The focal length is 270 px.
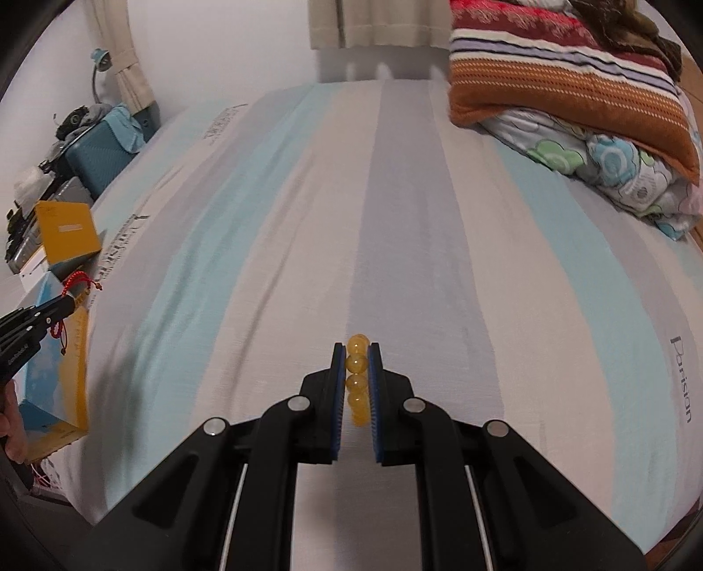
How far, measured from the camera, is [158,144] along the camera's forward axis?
0.718m

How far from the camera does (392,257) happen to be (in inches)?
12.72

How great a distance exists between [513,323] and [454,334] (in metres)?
0.072

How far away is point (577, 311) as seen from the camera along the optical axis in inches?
10.00

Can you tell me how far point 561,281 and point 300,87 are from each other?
101.9 cm

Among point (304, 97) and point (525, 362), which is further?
point (304, 97)

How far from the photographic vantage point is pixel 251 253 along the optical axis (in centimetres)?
34.2

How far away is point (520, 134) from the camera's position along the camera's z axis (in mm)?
481

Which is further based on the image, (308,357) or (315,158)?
(315,158)

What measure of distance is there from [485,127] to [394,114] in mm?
243

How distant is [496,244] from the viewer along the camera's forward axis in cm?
33.0

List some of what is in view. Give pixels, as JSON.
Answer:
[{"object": "red bracelet", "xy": [77, 277]}, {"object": "yellow bead bracelet", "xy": [357, 374]}, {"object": "blue case", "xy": [101, 158]}]

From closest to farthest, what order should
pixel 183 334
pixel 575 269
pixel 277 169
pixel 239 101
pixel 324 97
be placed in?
pixel 183 334
pixel 575 269
pixel 277 169
pixel 324 97
pixel 239 101

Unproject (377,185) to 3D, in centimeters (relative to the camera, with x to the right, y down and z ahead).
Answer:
(2.9, -16.7, 42.7)

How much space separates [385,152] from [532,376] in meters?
0.470

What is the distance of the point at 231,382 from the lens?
233 mm

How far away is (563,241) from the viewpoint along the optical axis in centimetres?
33.1

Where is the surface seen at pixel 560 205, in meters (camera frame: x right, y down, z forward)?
(0.381, -0.152, 0.392)
